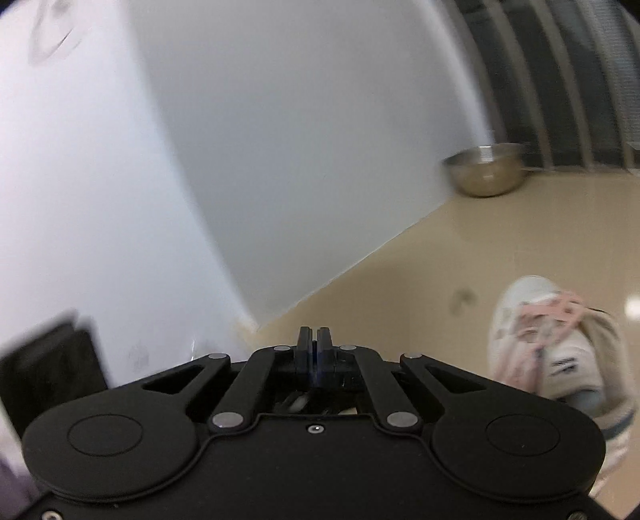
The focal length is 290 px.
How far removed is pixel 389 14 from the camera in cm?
58.8

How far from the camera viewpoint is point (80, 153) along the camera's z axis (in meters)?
0.397

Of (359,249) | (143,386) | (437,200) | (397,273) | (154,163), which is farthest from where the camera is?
(437,200)

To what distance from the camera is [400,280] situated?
48.1cm

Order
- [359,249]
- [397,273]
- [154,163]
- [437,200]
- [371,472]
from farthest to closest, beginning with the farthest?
[437,200] → [359,249] → [397,273] → [154,163] → [371,472]

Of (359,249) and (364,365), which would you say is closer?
(364,365)

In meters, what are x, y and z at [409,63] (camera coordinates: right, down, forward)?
(0.251, -0.524, 0.634)

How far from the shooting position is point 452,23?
59.5 centimetres

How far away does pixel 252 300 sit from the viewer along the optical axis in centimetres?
49.8

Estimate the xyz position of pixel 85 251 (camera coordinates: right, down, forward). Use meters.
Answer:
(-0.468, -0.019, 0.468)

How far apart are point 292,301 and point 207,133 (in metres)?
0.330

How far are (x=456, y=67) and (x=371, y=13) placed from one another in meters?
0.335

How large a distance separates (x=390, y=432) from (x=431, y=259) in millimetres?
489

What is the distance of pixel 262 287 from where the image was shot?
0.506 metres

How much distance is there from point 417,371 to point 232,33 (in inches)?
22.96

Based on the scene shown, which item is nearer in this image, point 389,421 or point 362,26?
point 389,421

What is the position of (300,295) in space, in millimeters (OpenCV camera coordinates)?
(-28, 64, 548)

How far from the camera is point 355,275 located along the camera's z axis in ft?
1.861

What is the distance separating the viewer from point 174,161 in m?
0.404

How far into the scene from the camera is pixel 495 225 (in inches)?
19.60

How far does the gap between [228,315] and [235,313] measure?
4.1 centimetres

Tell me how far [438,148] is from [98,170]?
795mm

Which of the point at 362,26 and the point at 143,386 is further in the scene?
the point at 362,26
